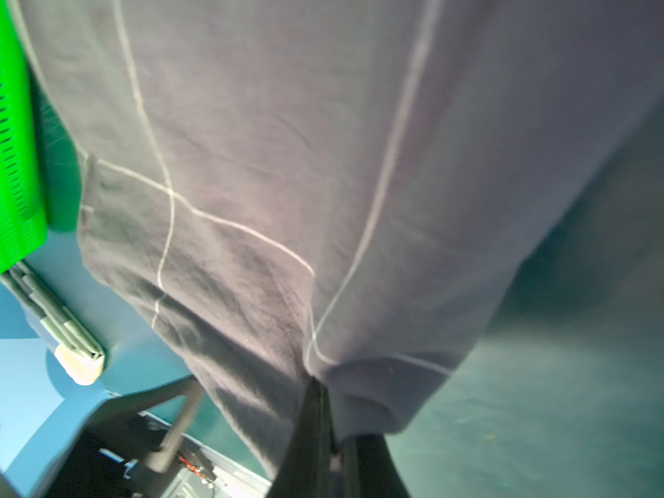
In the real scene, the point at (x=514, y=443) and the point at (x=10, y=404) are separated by 0.88 metres, point to point.
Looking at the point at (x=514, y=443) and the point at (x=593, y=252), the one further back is the point at (x=514, y=443).
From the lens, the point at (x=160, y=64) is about 0.06 metres away.
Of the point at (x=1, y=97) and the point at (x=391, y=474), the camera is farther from the point at (x=1, y=97).
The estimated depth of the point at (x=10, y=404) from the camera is 0.56 metres.
